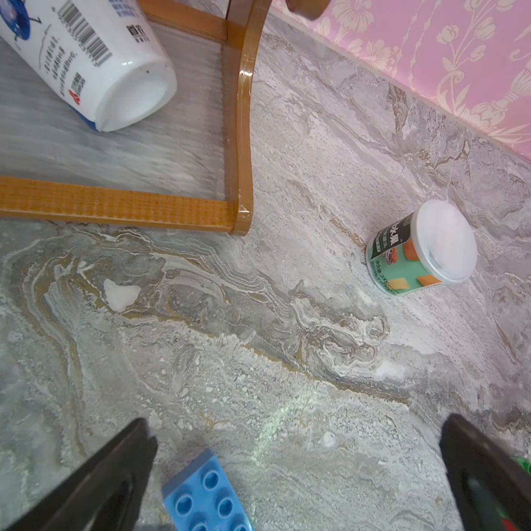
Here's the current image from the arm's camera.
Input: does the gripper need to shift right to line up with the blue lego strip near (202,504)
Yes or no?
Output: no
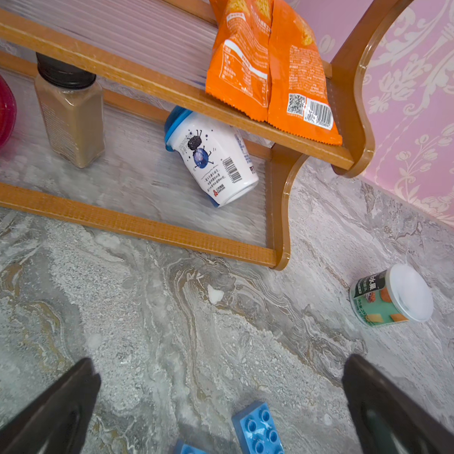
Input: does the gripper need to shift right to line up with the orange snack packet near (238,74)
Yes or no?
Output: yes
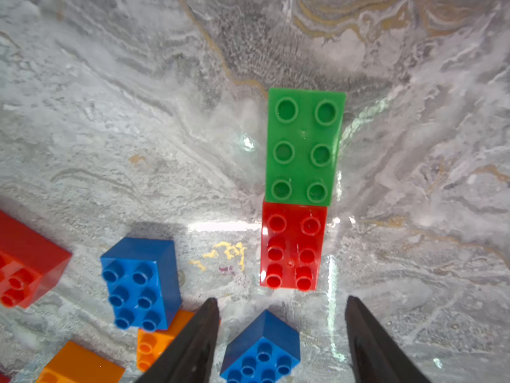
Input: does the gripper need to shift right to line up with the blue brick near (138,264)
Yes or no?
Output: no
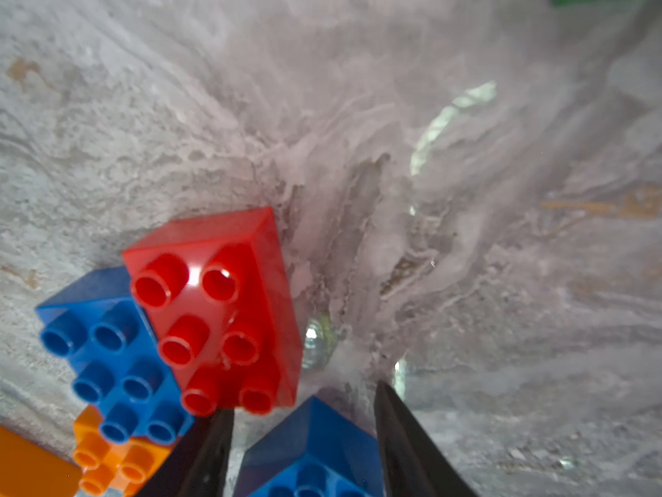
Input: does the gripper need to shift right to line up with the blue brick near (112,385)
Yes or no?
Output: no
